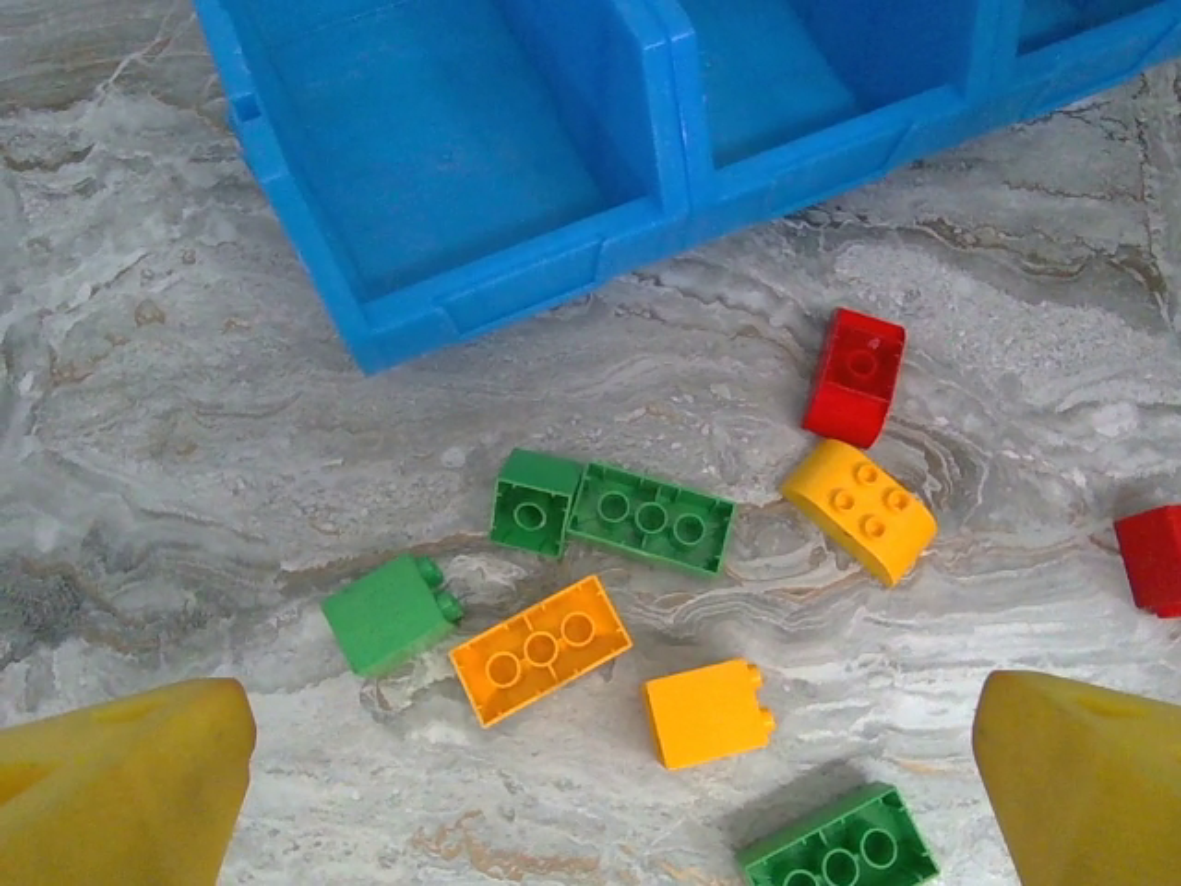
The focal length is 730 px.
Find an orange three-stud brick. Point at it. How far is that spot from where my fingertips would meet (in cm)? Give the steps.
Where the fingertips would meet: at (609, 716), depth ≈ 9.3 cm
Orange three-stud brick: at (541, 648), depth ≈ 28.2 cm
Ahead = object depth − fingertip depth = 28.2 − 9.3 = 18.9 cm
Right of the fingertips ≈ -2.4 cm
Down from the fingertips ≈ 4.5 cm
Straight-line distance = √(ahead² + right² + down²) = √(18.9² + (-2.4)² + 4.5²) = 19.6 cm
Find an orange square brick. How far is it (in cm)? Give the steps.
Location: (707, 713)
Edges: (652, 728), (758, 701)
Span in pixels = √((758 − 652)² + (728 − 701)²) = 109 px
Actual span ≈ 4.0 cm
Depth = focal length × actual span / span in pixels = 730 × 4.0 / 109 = 26.8 cm
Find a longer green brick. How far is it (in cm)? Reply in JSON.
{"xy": [650, 519], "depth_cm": 30.4}
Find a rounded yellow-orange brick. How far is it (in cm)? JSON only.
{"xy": [858, 512], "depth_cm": 30.0}
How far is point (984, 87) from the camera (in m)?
0.322
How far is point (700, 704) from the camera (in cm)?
26.3
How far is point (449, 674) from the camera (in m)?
0.295
